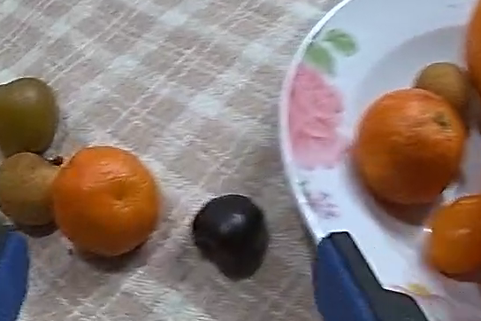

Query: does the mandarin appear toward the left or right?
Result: Left
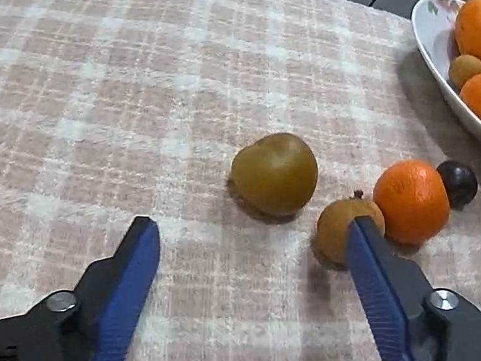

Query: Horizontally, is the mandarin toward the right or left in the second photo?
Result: Right
